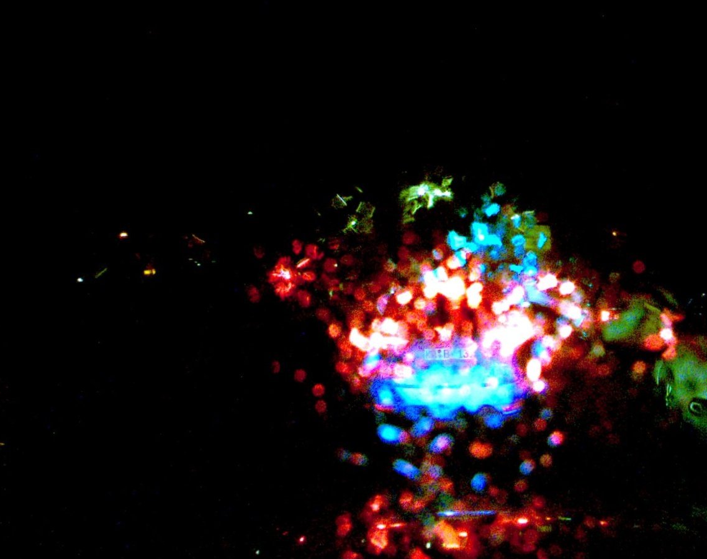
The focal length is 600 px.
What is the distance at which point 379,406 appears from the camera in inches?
221

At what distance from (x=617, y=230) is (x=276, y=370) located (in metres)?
39.7

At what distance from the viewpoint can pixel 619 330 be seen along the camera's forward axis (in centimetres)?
994

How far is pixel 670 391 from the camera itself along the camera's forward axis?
18.1ft

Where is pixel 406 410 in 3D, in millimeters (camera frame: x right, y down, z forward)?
(499, 1184, 5552)

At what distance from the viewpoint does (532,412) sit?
17.4 ft

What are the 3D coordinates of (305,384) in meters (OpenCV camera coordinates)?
(-0.69, 1.61, 9.81)

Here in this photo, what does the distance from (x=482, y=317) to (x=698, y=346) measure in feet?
6.28

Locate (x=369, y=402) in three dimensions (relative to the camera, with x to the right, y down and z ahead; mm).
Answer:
(168, 1125, 5657)

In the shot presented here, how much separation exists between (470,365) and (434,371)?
13.0 inches

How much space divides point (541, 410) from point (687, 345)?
1.46 meters

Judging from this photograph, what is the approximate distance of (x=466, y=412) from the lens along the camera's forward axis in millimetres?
5356

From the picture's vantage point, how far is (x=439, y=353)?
5534mm

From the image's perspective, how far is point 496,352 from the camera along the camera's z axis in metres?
5.42

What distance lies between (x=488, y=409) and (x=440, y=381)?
0.51 m

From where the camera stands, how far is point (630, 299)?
9885mm

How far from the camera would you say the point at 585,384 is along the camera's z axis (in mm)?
8416
